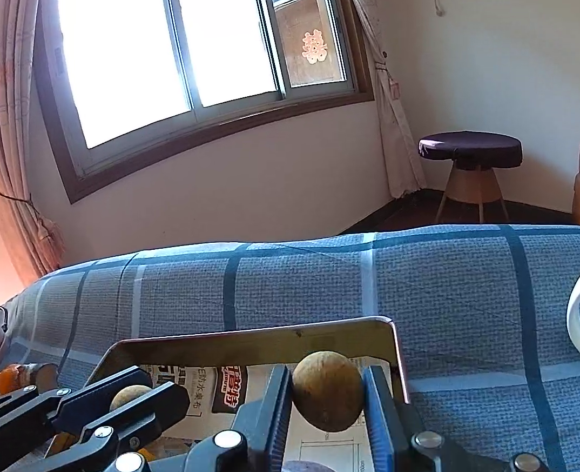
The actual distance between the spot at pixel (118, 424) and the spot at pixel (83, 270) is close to 31 cm.
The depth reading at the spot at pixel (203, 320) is 25 cm.
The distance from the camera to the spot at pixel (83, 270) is 34 cm.
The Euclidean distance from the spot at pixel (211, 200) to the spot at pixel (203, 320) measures 120 cm.
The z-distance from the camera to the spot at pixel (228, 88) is 149 cm.
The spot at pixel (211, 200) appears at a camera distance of 140 cm.
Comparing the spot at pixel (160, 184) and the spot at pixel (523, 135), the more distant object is the spot at pixel (523, 135).
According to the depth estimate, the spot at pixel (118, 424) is 10 cm from the camera.
